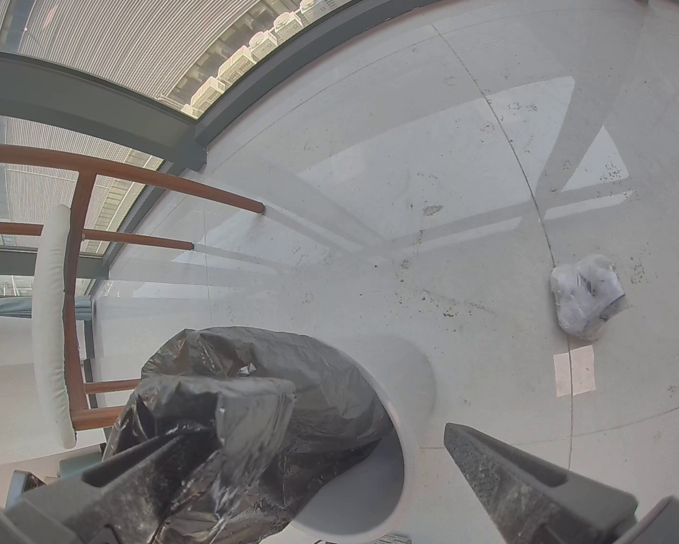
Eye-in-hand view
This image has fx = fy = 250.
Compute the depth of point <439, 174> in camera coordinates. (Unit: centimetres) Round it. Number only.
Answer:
40
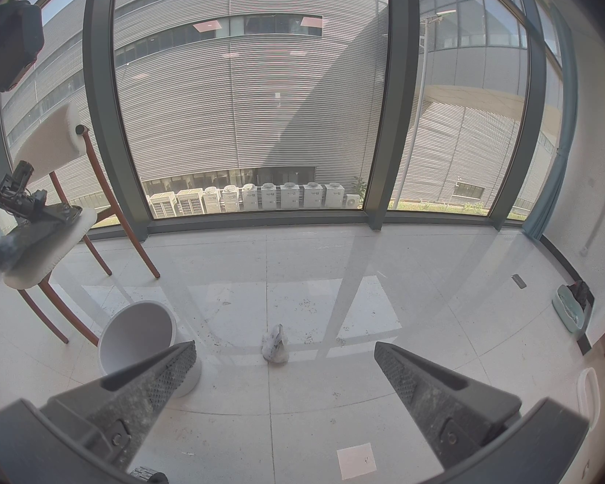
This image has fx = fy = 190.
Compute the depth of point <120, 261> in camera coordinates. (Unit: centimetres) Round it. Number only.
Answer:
80
